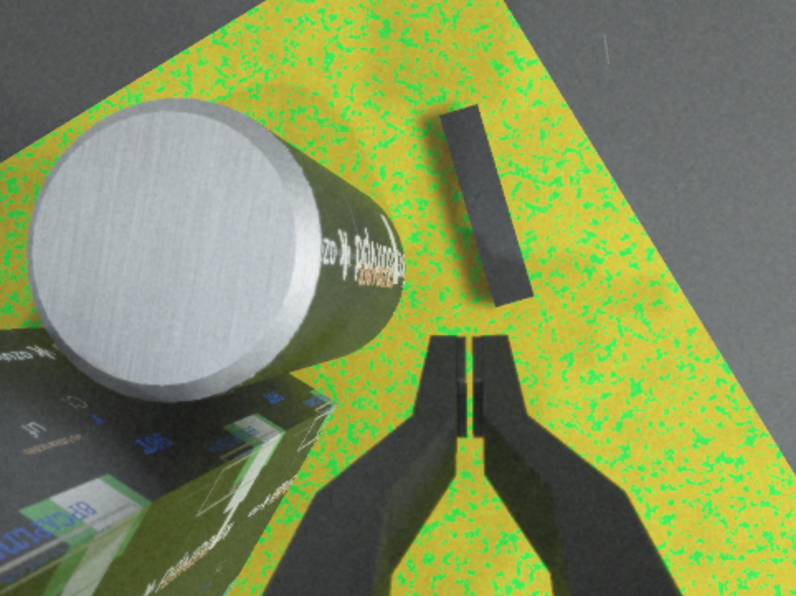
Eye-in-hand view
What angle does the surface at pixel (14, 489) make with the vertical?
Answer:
0°
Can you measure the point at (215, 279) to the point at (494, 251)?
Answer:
12.3 centimetres
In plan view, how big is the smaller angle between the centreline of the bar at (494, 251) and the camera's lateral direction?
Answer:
74°
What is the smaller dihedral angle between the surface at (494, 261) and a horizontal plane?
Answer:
0°
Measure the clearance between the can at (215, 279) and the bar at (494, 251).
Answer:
2.6 centimetres
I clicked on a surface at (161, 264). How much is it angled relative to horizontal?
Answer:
0°
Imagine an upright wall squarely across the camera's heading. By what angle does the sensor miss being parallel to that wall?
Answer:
80°
